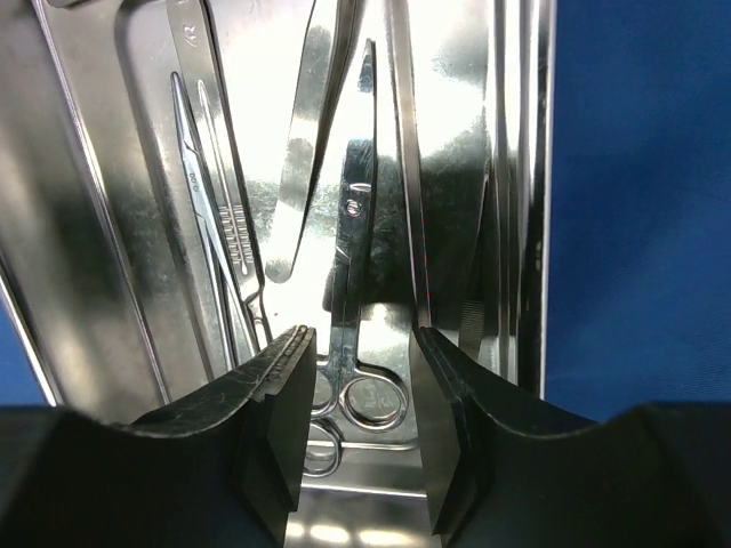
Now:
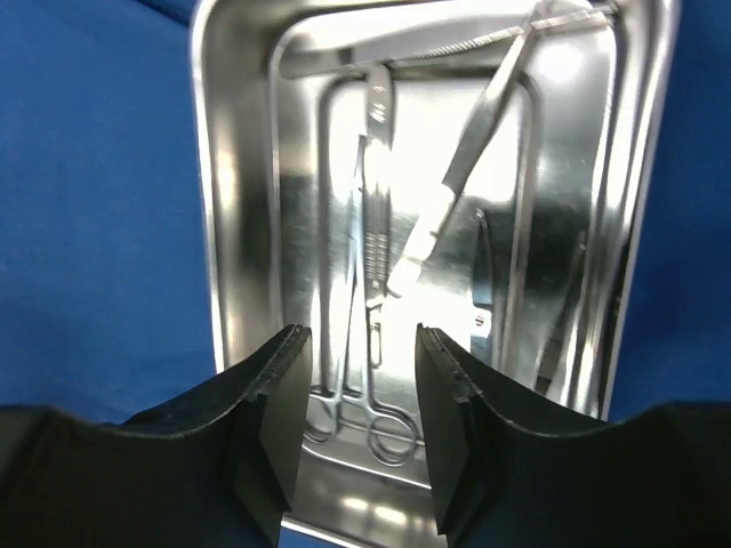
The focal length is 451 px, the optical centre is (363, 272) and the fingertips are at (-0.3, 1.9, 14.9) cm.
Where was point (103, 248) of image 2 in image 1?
out of view
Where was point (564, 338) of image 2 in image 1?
[484, 295]
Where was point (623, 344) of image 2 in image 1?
[550, 301]
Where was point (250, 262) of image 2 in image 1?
[83, 270]
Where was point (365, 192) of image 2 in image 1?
[204, 155]
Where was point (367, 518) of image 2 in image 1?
[303, 542]
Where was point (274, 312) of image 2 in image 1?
[136, 323]
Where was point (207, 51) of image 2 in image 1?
out of view
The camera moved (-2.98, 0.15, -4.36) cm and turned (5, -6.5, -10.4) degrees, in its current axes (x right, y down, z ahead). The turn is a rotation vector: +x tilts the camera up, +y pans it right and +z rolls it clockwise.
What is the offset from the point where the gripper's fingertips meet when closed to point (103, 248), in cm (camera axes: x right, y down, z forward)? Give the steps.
Match in image 1: out of view, so can't triangulate
Depth ≈ 28.0 cm
Right of the camera ≈ -16.3 cm
Down from the camera ≈ -1.5 cm
Offset = (right, down, depth) - fingertips = (-16.3, -1.5, 28.0) - (-0.3, 1.9, 14.9) = (-16.0, -3.4, 13.1) cm
Between the fingers? no
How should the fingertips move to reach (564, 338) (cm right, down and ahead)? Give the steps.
Match in image 1: (484, 295)
Lens distortion: small
With the camera's turn undone = (484, 295) rotated by (-5, 6.5, 10.4) degrees = (532, 364)
Disparity in x = 532 - 564 = -32 px
Pixels from centre = 532 - 363 = 169 px
Depth = (focal length * move right - pixels from centre * move ahead) / disparity = (451 * (-2.98) - 169 * (-4.36)) / (-32) = (-1343.98 - (-736.84)) / (-32) = -607.14 / (-32) = 19.0 cm
Right of the camera = (x - centre x) * depth / focal length = (564 - 363) * 19.0 / 451 = 8.5 cm
Down from the camera = (y - centre y) * depth / focal length = (338 - 272) * 19.0 / 451 = 2.8 cm
Offset = (right, down, depth) - fingertips = (8.5, 2.8, 19.0) - (-0.3, 1.9, 14.9) = (8.8, 0.9, 4.1) cm
Between the fingers? no
